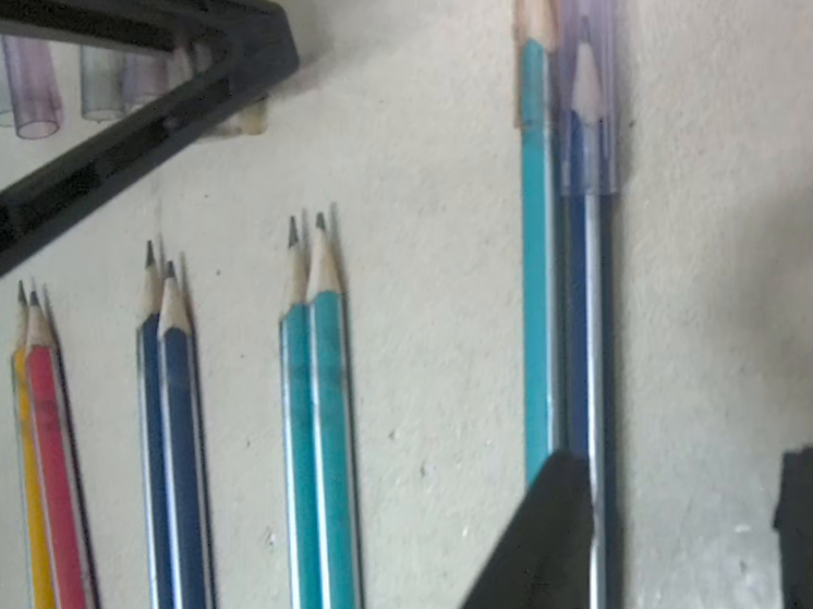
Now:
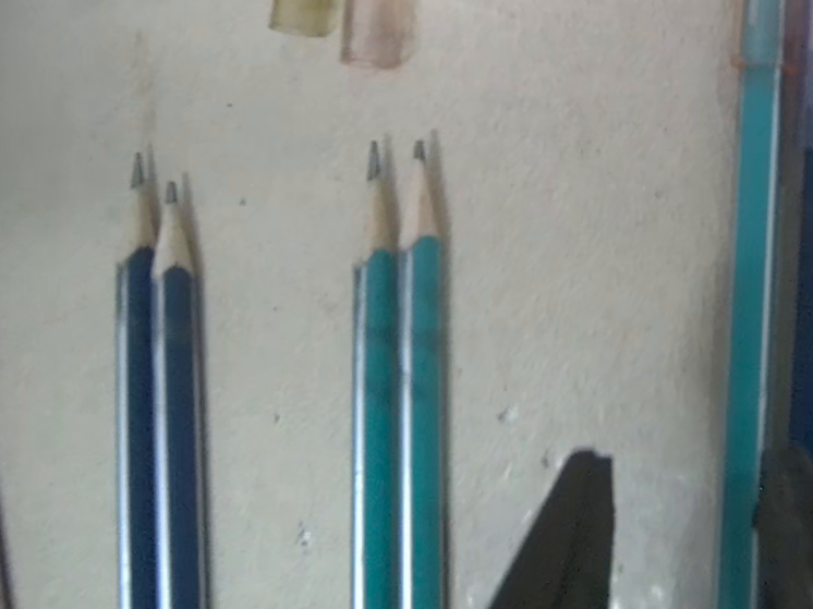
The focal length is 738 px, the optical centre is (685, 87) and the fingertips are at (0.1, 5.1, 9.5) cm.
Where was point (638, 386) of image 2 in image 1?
[482, 404]
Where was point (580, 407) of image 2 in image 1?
[443, 424]
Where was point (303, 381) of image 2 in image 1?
[263, 413]
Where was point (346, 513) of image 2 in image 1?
[287, 518]
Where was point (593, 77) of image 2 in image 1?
[437, 147]
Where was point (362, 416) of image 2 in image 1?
[290, 440]
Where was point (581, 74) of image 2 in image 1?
[429, 145]
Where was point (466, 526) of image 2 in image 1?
[374, 526]
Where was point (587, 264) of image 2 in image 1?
[442, 304]
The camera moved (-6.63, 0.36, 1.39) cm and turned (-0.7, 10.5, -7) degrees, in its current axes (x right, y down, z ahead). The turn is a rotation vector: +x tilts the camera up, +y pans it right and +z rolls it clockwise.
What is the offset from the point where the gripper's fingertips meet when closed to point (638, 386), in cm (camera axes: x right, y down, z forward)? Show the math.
In image 1: (482, 404)
Lens distortion: small
With the camera's turn undone = (482, 404) rotated by (0.7, -10.5, 7) degrees = (288, 380)
Parallax in x = 288 − 638 = -350 px
Pixels from centre = 288 − 685 = -397 px
Depth = (focal length × move right − pixels from centre × move ahead) ÷ parallax = (738 × (-6.63) − (-397) × 1.39) ÷ (-350) = (-4892.94 − (-551.83)) ÷ (-350) = -4341.11 ÷ (-350) = 12.4 cm
Right of the camera ≈ -0.8 cm
Down from the camera ≈ 4.7 cm
Offset = (right, down, depth) − fingertips = (-0.8, 4.7, 12.4) − (0.1, 5.1, 9.5) = (-0.9, -0.4, 2.9) cm
Between the fingers? no
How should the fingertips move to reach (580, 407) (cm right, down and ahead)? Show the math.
In image 1: (443, 424)
Lens distortion: small
With the camera's turn undone = (443, 424) rotated by (0.7, -10.5, 7) degrees = (240, 399)
Parallax in x = 240 − 580 = -340 px
Pixels from centre = 240 − 685 = -445 px
Depth = (focal length × move right − pixels from centre × move ahead) ÷ parallax = (738 × (-6.63) − (-445) × 1.39) ÷ (-340) = (-4892.94 − (-618.55)) ÷ (-340) = -4274.39 ÷ (-340) = 12.6 cm
Right of the camera ≈ -1.8 cm
Down from the camera ≈ 5.1 cm
Offset = (right, down, depth) − fingertips = (-1.8, 5.1, 12.6) − (0.1, 5.1, 9.5) = (-1.9, 0.0, 3.1) cm
Between the fingers? no
